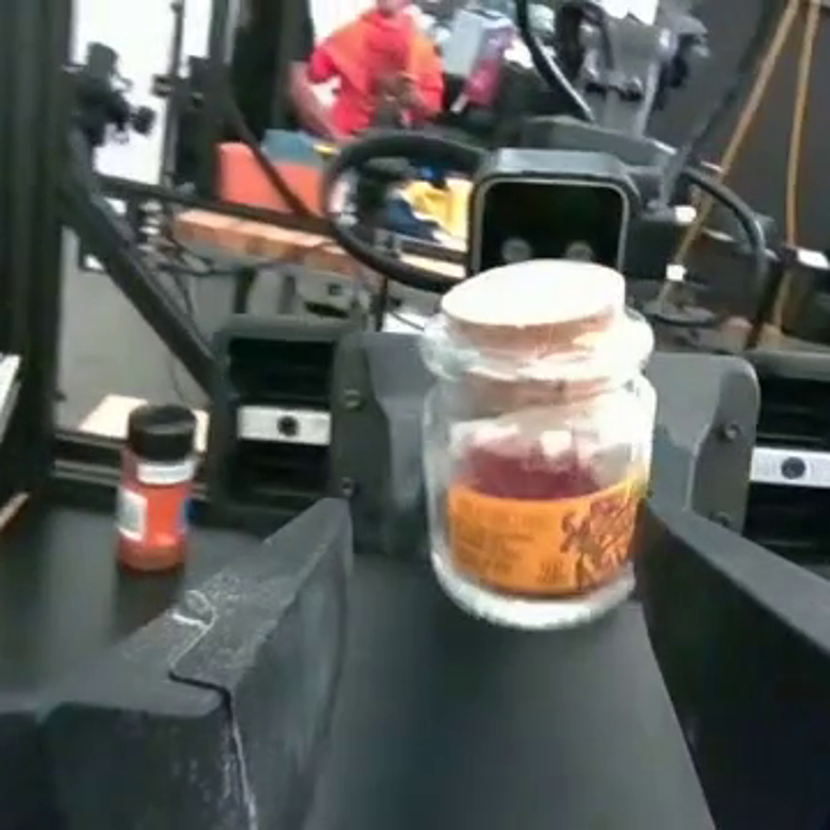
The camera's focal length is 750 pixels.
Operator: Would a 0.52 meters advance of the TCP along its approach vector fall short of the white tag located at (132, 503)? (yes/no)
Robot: no
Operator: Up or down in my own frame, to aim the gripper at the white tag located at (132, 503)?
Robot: down
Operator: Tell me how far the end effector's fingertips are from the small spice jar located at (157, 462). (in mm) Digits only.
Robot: 403
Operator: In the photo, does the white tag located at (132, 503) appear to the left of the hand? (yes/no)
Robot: yes
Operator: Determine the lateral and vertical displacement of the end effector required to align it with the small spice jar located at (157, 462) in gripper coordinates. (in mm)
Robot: 186 to the left and 140 down
